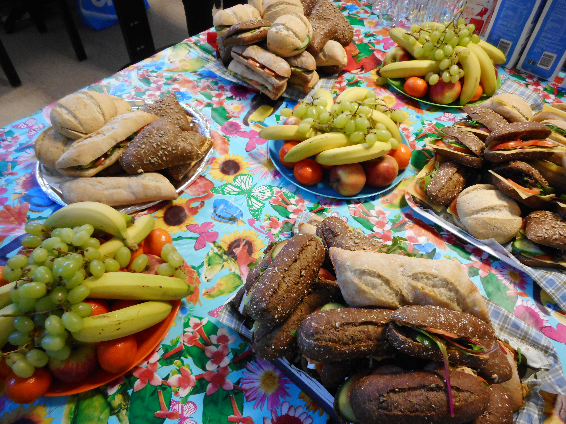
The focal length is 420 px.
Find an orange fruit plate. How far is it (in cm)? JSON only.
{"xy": [106, 377], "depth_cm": 51.8}
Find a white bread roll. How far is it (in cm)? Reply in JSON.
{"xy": [405, 281], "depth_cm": 46.9}
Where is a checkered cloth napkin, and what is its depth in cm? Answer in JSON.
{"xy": [287, 92], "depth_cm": 93.8}
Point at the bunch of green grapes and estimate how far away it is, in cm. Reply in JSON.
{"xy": [347, 118], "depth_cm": 72.8}
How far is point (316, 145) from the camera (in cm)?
72.1
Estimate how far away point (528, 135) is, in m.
0.687
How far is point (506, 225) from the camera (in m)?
0.644
